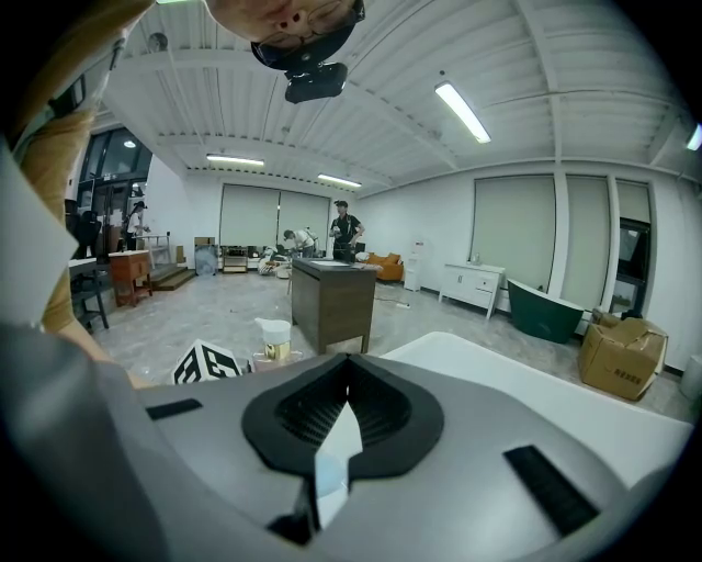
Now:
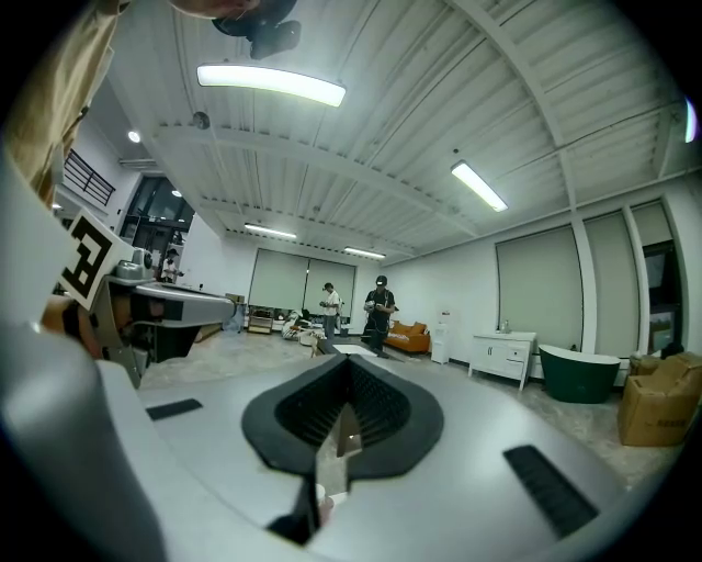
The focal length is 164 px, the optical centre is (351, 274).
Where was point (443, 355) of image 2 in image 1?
[415, 282]
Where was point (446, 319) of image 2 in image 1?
[420, 250]
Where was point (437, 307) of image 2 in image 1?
[411, 238]
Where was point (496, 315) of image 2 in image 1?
[468, 247]
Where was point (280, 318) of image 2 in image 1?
[254, 256]
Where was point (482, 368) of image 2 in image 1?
[451, 295]
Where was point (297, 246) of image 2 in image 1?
[266, 177]
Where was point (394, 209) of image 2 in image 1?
[372, 130]
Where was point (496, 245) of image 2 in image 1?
[475, 181]
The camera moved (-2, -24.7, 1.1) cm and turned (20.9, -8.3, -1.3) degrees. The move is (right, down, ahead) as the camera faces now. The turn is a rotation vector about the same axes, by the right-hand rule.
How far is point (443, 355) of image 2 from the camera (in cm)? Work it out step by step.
Match in image 1: (415, 282)
Lens distortion: too large to triangulate
Depth by eye ≈ 292.7 cm
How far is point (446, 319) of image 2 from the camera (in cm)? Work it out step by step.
Match in image 1: (420, 250)
Lens distortion: too large to triangulate
Depth by eye ≈ 312.8 cm
